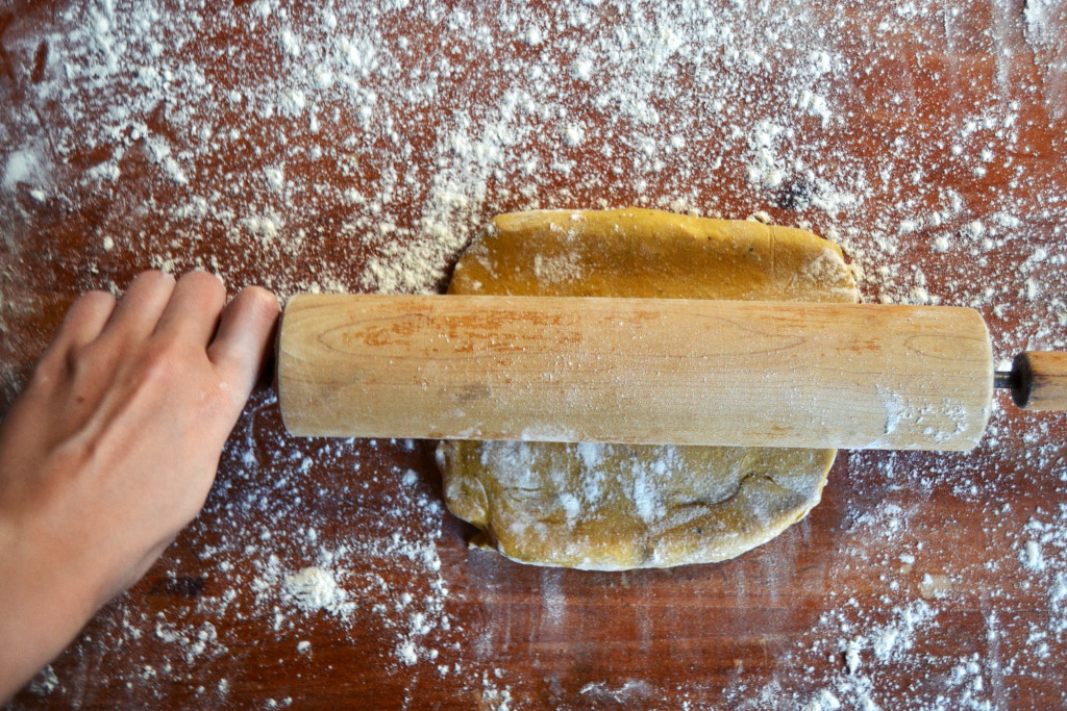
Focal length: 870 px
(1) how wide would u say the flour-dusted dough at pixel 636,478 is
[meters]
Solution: It's about 0.152 m across.
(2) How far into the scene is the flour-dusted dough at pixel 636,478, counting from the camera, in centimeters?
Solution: Looks like 31.8 cm.
